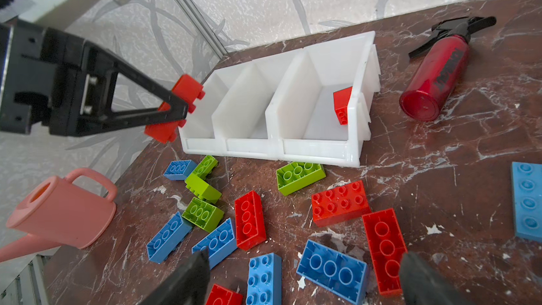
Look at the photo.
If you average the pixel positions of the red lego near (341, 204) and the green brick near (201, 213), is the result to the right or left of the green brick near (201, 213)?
right

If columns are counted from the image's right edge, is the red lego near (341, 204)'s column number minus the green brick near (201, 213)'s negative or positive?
negative

